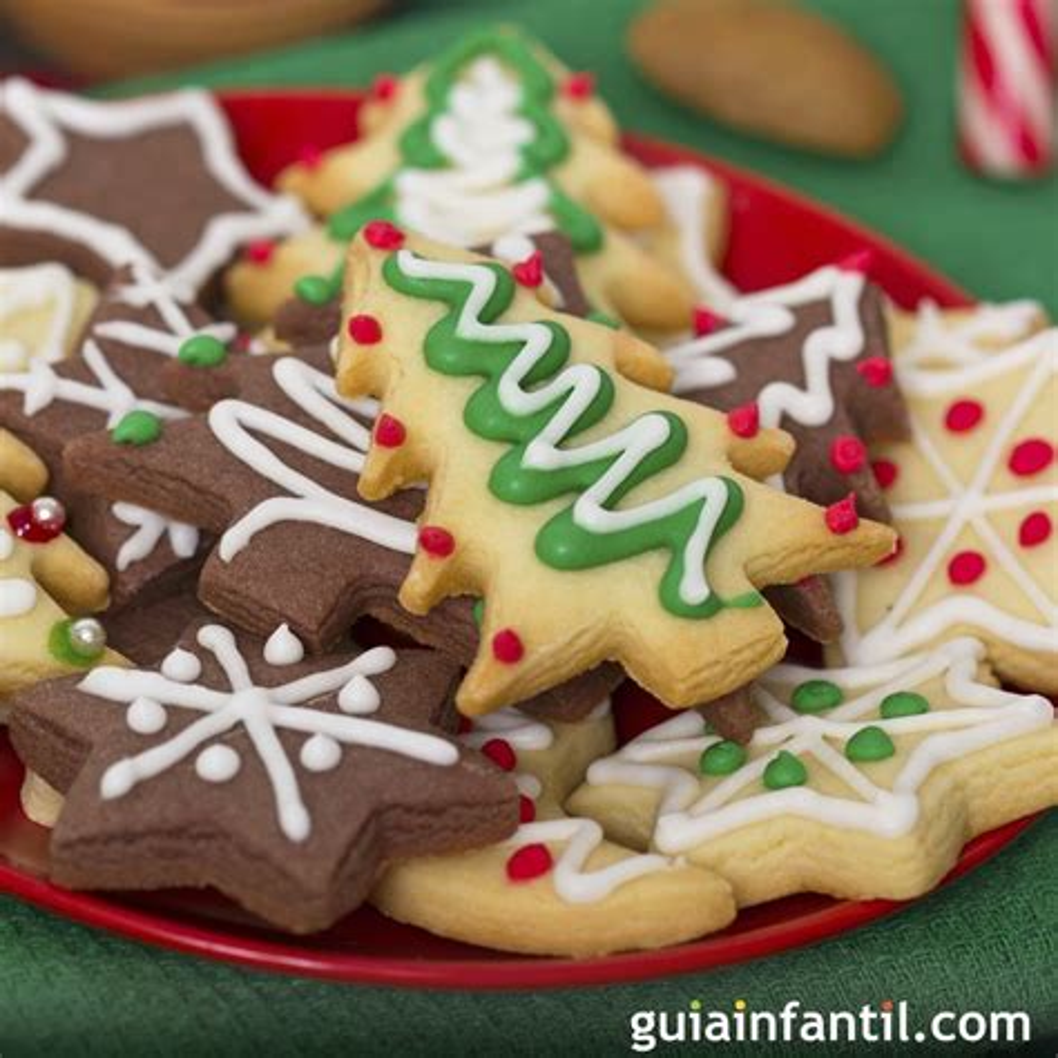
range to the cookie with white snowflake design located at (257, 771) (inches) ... 11.8
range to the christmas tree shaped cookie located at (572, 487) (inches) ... 12.4
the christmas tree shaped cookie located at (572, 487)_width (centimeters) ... 7.2
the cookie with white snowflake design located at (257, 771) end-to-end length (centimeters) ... 6.0
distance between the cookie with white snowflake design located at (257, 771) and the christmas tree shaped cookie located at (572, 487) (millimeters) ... 54
